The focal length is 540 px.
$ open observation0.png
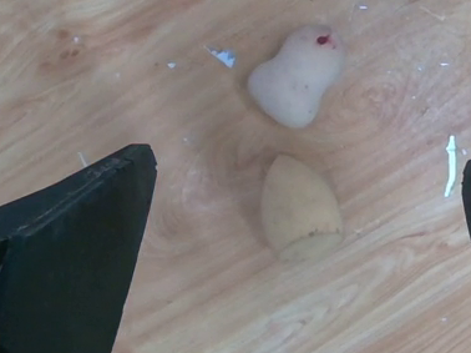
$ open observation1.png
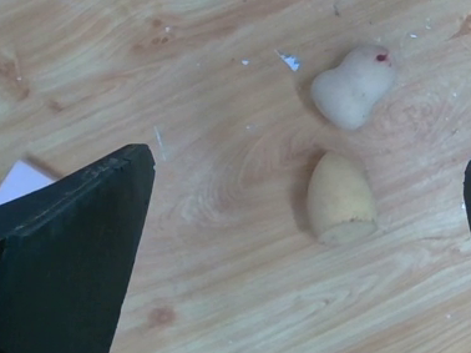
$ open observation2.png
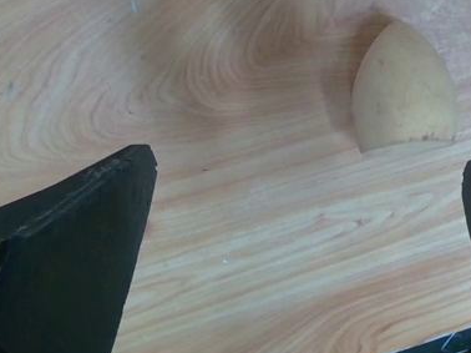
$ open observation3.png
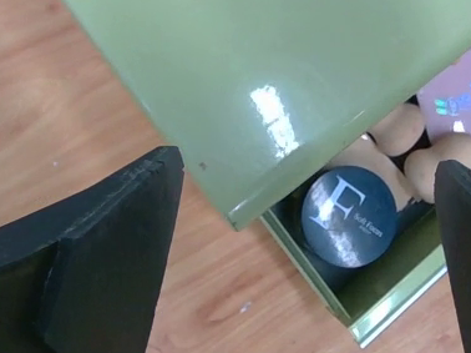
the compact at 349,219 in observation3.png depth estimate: 33.7 centimeters
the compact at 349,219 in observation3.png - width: 6.3 centimeters
